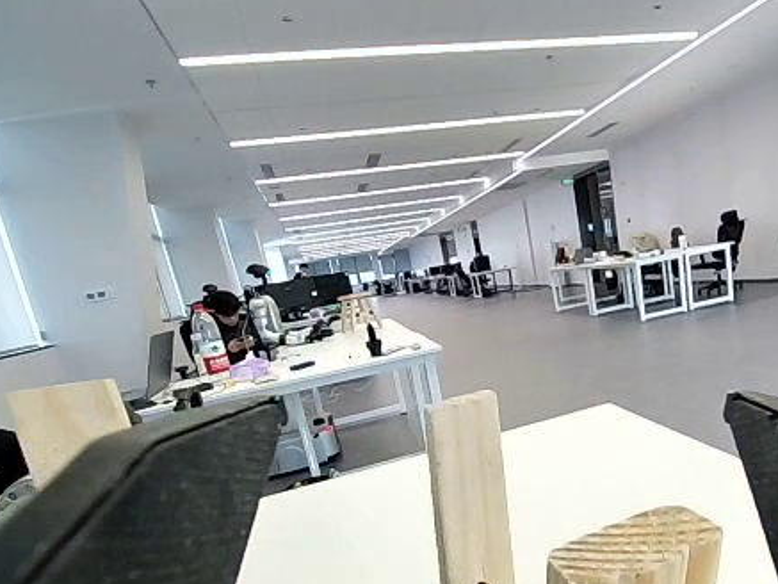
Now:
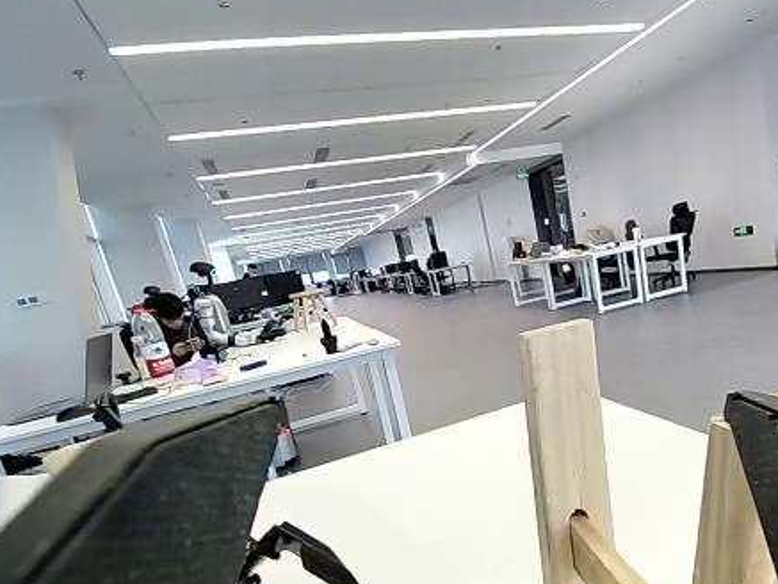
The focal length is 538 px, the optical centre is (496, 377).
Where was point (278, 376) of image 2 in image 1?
[325, 377]
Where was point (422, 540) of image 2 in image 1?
hidden
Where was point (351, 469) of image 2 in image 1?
[393, 473]
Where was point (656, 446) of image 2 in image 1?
[690, 467]
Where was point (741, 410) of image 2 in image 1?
on the gripper
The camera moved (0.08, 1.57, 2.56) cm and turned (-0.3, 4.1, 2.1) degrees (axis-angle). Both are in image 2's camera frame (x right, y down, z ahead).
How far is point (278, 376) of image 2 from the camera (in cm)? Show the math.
In image 1: (325, 377)
Lens distortion: small
Without the rotation = (325, 377) rotated by (0.3, -4.1, -2.1) degrees = (282, 381)
Parallax in y = 381 - 376 = 5 px, too small to triangulate
Depth by eye ≈ 185.8 cm
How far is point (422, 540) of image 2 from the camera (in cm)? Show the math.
In image 1: hidden, so can't triangulate
Depth by eye ≈ 57.4 cm
